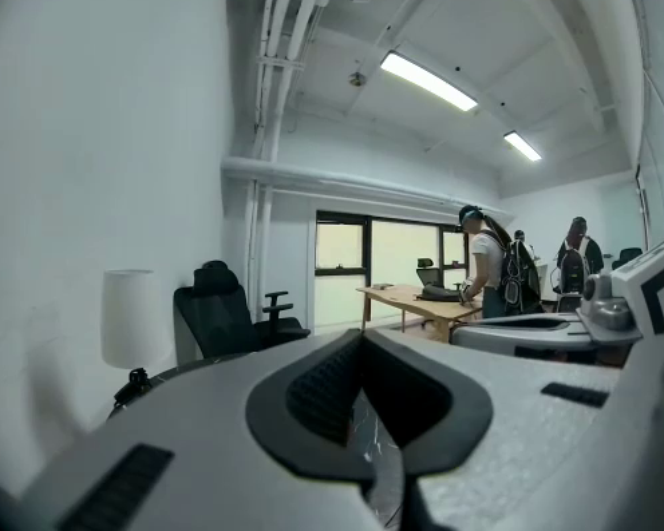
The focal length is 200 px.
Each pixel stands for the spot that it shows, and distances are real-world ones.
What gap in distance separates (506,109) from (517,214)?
8.168 feet

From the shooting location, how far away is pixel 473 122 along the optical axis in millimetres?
2258

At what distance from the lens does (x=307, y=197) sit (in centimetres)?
262.8

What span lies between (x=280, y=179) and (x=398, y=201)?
1.810 metres

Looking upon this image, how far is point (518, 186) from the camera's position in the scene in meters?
3.221

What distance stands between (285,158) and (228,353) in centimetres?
216.2

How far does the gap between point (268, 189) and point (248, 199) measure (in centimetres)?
26.5

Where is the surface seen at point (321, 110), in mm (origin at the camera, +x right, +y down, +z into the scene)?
(-207, -2185, 2370)

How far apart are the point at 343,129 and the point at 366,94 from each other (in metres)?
0.592

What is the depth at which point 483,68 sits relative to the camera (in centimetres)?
134.2

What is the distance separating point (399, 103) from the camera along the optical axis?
2.200 m

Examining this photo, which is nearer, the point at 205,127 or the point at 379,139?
the point at 205,127

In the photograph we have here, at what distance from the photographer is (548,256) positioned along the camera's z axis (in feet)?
9.083

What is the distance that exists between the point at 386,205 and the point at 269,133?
6.541 ft

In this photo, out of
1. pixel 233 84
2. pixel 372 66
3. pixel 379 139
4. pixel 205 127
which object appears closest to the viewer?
pixel 205 127

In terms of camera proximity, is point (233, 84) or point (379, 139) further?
point (379, 139)

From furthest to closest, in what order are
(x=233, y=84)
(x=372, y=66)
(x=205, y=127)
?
(x=372, y=66) → (x=233, y=84) → (x=205, y=127)

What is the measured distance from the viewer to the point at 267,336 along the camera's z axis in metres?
1.787

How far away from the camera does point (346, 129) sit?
2.510 metres

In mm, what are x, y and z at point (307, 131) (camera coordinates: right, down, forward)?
(-379, -1764, 2341)

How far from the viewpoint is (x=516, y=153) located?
2.726 metres

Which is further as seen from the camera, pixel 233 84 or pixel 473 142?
pixel 473 142

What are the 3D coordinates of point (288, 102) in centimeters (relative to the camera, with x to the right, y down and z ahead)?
(-63.5, -207.3, 210.3)
